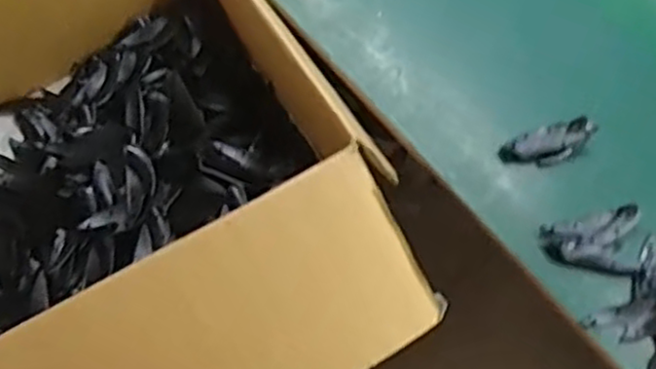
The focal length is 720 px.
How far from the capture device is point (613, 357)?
70.5cm

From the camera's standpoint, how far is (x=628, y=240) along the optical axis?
734 mm

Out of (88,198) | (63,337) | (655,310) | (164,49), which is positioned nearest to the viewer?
(63,337)

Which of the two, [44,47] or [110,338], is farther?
[44,47]

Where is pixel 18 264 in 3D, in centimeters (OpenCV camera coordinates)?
(-32.1, 8.2, 75.2)

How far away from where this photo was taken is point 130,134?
832mm

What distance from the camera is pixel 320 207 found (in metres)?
0.658

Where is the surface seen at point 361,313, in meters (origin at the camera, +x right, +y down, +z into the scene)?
(0.030, 0.115, 0.664)

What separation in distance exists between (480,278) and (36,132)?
0.912m

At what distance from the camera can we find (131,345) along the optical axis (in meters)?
0.638

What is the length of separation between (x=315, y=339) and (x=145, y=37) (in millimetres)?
429

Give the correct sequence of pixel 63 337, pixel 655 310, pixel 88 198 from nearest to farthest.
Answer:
pixel 63 337 < pixel 655 310 < pixel 88 198

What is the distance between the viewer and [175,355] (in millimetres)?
650

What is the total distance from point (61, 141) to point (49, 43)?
0.122 m

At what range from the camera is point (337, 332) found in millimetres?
664

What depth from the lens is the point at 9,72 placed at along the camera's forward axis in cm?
85.1

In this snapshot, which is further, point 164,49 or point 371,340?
point 164,49

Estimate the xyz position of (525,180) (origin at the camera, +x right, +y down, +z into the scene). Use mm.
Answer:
(209, -5, 778)

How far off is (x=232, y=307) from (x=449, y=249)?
0.883 metres

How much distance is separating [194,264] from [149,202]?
0.473 ft

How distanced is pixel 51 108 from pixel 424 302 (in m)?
0.498

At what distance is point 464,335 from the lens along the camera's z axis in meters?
1.428
